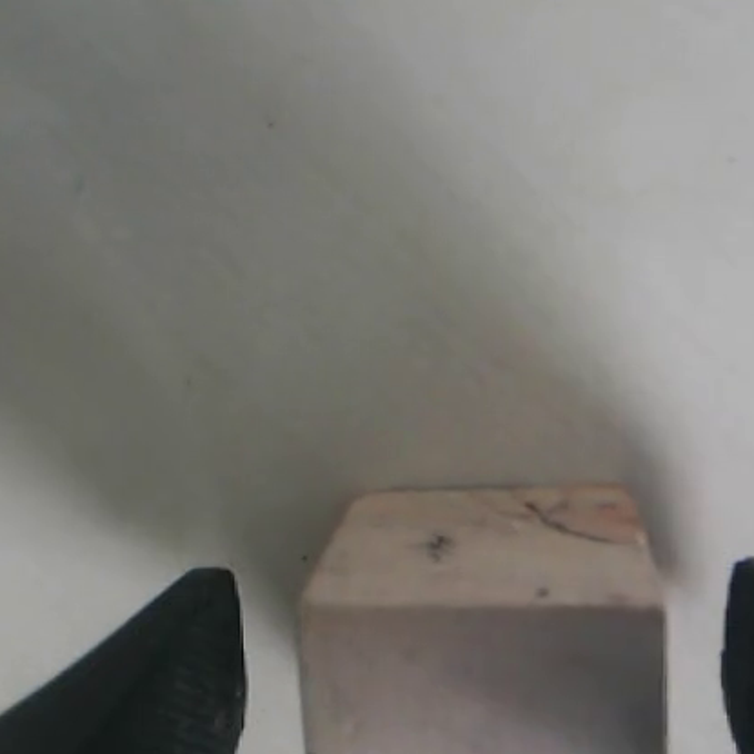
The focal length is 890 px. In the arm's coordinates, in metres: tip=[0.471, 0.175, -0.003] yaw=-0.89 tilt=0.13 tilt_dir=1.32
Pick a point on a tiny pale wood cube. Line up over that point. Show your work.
Tiny pale wood cube: at (484, 662)
Where the gripper would land: (484, 633)
Gap right in the image ≈ 0.000 m
Gap up in the image ≈ 0.008 m, after correcting for the viewing angle (in raw pixels, the point is below the landing spot)
Image right, in the arm's axes = (cos(yaw), sin(yaw)) = (cos(-0.89), sin(-0.89)) = (0.629, -0.777)
Image up, in the arm's axes = (-sin(yaw), cos(yaw)) = (0.777, 0.629)
Move = gap right × image right + gap up × image up = 0.000 × (0.629, -0.777) + 0.008 × (0.777, 0.629) = (0.006, 0.005) m
Goal = tip + move = (0.471, 0.175) + (0.006, 0.005) = (0.477, 0.180) m
Length of the move = √(0.006² + 0.005²) = 0.008 m
Lined up already (within 0.02 m)? 0.008 < 0.02, so yes
